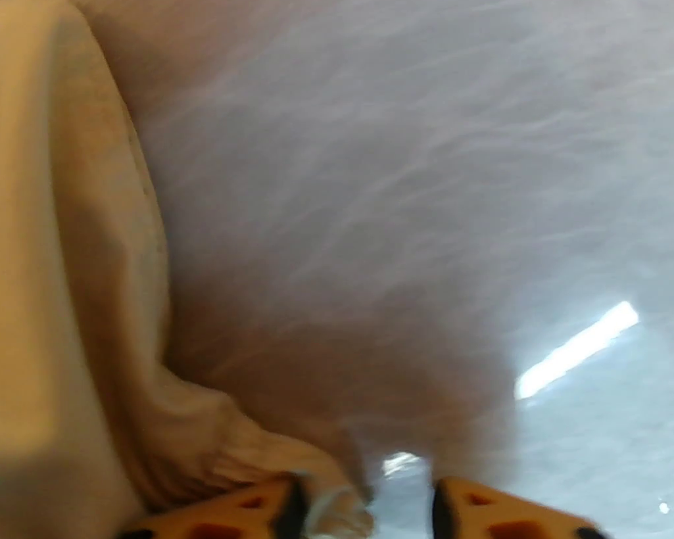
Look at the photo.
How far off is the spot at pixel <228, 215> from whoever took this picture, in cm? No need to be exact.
about 9 cm
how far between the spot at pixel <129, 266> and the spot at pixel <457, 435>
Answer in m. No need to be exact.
about 0.08 m
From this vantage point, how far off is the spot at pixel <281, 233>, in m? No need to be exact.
about 0.09 m
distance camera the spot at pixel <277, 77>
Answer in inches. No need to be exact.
about 3 in
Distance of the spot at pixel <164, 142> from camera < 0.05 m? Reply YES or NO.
NO
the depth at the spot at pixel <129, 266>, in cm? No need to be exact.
about 7 cm
